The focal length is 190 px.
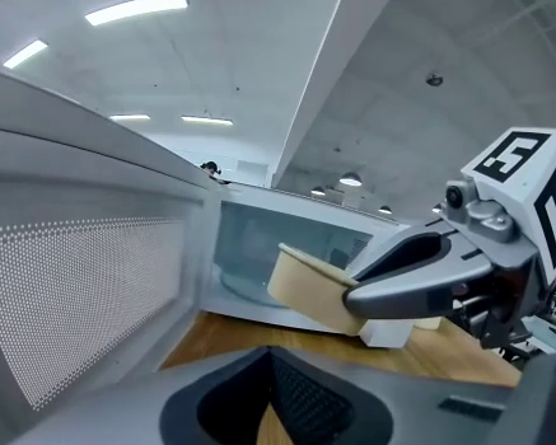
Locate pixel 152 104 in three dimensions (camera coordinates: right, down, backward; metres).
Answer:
(-3.295, -3.305, -4.278)

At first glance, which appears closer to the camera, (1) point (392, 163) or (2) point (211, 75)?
(2) point (211, 75)

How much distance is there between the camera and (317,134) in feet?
14.744

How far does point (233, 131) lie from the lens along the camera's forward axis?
15.870ft

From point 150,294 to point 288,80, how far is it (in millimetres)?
4219

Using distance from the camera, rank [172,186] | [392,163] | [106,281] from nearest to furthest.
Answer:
[106,281], [172,186], [392,163]

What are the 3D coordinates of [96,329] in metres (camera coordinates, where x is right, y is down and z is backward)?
(-0.130, 0.073, -0.089)

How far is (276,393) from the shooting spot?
3.11 inches

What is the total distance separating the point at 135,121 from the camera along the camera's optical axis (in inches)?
173.13

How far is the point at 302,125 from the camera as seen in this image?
227.6 centimetres

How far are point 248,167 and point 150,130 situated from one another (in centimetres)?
300.9

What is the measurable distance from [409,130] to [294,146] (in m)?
2.444

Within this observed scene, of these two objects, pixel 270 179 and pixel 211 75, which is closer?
pixel 211 75

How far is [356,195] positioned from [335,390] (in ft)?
24.204

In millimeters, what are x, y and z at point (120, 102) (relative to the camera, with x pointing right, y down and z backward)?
(-4169, -3466, -3946)

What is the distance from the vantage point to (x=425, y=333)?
1.335ft

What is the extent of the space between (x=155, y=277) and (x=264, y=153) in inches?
206.52

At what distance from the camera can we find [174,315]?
214 millimetres

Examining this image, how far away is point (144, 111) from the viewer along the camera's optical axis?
170.53 inches

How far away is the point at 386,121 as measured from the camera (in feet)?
11.083

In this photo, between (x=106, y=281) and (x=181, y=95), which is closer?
(x=106, y=281)

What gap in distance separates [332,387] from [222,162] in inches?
214.98

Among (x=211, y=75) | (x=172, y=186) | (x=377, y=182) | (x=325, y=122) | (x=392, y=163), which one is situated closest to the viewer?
(x=172, y=186)
